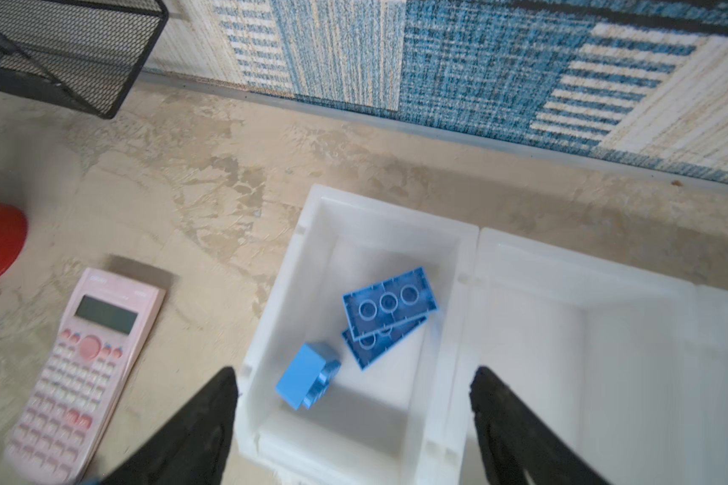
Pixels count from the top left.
To measure how far the pink calculator is from the gripper, holding the tape's zero end at the pink calculator, which way would the tape run as seen from the camera, left or right?

right

Sweeping your eyes across this photo in one direction, from which side, right or left, should you start so that the pink calculator is seen before the blue brick near x=394, y=300?

left

